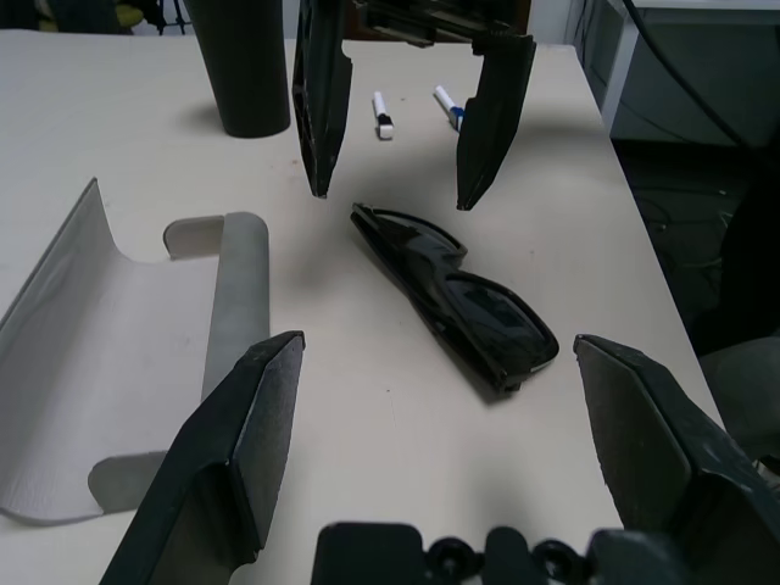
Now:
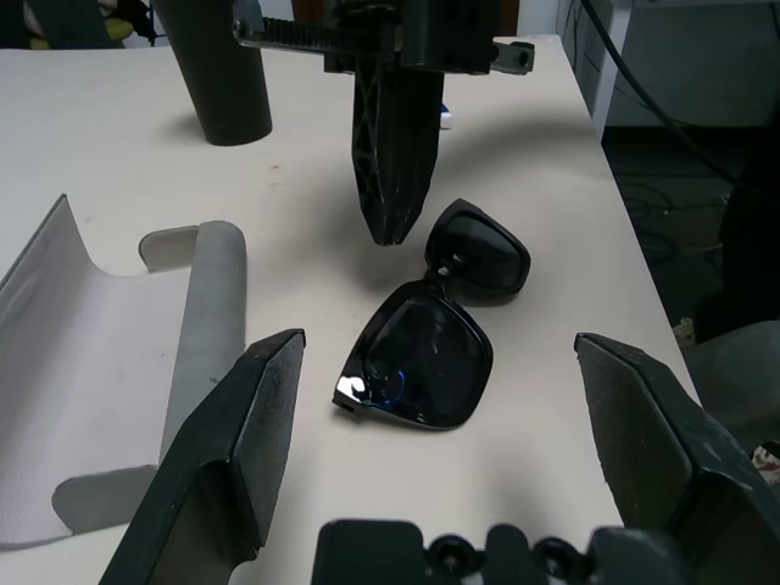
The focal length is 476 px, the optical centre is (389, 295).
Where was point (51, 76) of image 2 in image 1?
[66, 59]
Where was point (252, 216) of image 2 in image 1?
[273, 209]
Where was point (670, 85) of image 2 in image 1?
[674, 102]
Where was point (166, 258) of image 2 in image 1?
[190, 247]
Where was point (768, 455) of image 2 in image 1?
[766, 470]
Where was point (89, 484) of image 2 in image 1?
[124, 463]
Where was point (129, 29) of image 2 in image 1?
[139, 17]
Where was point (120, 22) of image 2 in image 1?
[130, 9]
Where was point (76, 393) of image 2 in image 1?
[102, 374]
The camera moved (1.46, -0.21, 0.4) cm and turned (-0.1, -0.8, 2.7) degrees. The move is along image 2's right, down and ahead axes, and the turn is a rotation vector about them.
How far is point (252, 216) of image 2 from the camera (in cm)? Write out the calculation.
Match in image 1: (273, 209)
Lens distortion: small
Corrected for the turn = (273, 209) rotated by (0.1, 0.8, -2.7) degrees = (276, 214)
Shift in x = 276 - 252 = 24 px
Pixels from centre = 276 - 389 = -113 px
Depth = (focal length * move right - pixels from centre * move ahead) / shift = (476 * 1.46 - (-113) * 0.4) / 24 = (694.96 - (-45.2)) / 24 = 740.16 / 24 = 30.8 cm
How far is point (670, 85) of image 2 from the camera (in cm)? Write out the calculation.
Match in image 1: (674, 102)
Lens distortion: small
Corrected for the turn = (674, 102) rotated by (0.1, 0.8, -2.7) degrees = (674, 86)
Shift in x = 674 - 670 = 4 px, too small to triangulate
Estimated depth ≈ 183.2 cm
